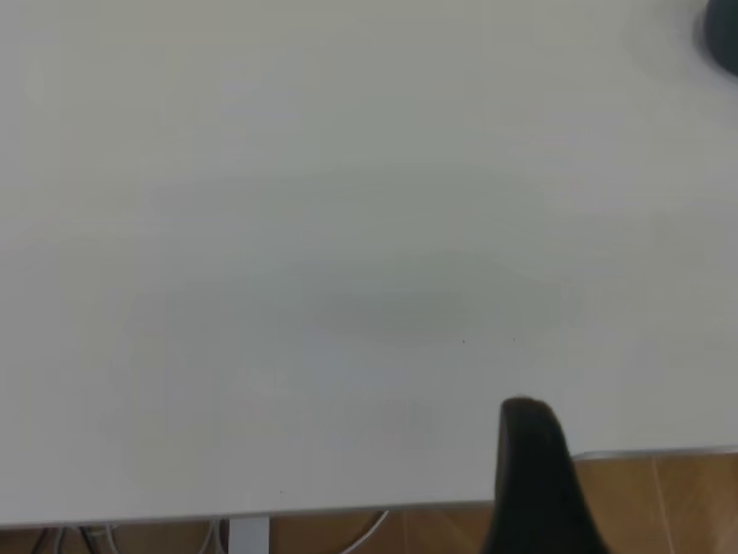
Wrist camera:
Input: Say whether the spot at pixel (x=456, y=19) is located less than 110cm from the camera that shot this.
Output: Yes.
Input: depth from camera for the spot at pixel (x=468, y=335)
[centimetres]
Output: 46.3cm.
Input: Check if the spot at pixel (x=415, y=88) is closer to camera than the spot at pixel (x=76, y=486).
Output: No.
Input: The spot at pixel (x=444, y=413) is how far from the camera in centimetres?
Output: 44.4cm.
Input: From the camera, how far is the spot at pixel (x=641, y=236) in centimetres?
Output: 49.1cm.
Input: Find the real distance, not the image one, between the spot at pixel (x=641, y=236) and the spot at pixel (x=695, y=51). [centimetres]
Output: 16.1cm.
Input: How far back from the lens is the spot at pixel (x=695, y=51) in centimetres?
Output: 55.2cm.
